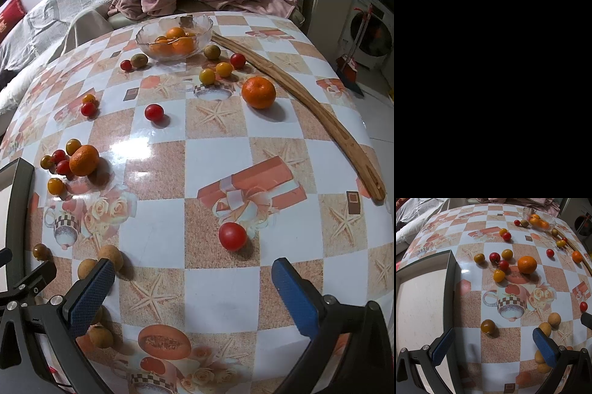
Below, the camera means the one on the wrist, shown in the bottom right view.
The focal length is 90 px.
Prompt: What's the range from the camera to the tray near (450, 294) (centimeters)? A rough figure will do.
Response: around 15 cm

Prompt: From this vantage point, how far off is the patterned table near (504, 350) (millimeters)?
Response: around 132 mm

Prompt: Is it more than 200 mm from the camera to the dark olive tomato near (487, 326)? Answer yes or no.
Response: no

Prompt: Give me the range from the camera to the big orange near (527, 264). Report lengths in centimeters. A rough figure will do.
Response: around 15 cm

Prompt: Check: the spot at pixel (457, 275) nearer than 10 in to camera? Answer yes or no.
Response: yes

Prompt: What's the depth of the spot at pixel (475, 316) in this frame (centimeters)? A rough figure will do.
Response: around 15 cm

